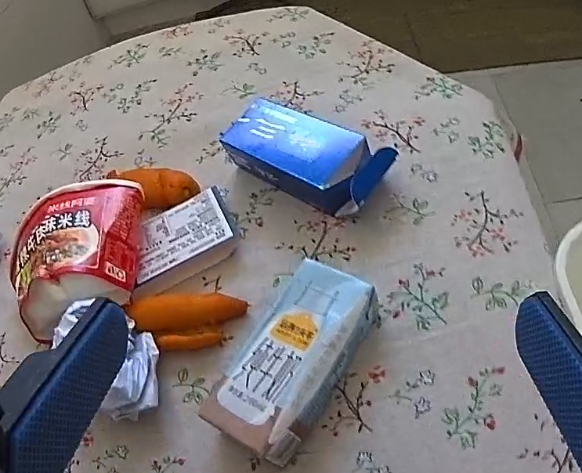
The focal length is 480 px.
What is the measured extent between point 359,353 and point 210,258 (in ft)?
0.420

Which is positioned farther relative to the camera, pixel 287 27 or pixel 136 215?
pixel 287 27

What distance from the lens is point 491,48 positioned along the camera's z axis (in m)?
0.811

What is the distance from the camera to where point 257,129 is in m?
0.367

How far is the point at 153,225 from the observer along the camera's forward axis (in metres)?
0.367

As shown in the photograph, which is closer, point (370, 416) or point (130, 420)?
point (370, 416)

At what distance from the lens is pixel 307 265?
301mm

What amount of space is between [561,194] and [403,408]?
0.494 m

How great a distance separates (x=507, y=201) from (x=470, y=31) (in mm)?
678

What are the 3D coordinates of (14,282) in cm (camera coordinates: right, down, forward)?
(-21.6, 4.2, 33.4)

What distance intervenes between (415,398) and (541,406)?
0.075 meters

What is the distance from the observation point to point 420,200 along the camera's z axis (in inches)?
13.57

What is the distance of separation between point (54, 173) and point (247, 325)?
0.279 meters

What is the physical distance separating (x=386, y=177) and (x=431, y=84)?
12.4 cm

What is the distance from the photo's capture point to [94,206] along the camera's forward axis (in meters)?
0.328

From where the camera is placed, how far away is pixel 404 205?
34.5 centimetres

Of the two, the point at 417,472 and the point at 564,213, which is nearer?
the point at 417,472

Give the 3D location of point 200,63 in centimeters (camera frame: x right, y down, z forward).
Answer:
(-10.1, -18.5, 49.4)

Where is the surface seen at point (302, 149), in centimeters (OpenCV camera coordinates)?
(0.8, -6.2, 34.3)

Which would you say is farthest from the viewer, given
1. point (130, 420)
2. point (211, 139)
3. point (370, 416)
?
point (211, 139)

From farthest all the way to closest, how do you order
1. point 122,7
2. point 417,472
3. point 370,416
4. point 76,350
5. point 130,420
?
point 122,7, point 130,420, point 370,416, point 417,472, point 76,350

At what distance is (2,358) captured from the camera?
0.345m

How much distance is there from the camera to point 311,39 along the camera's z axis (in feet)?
1.605
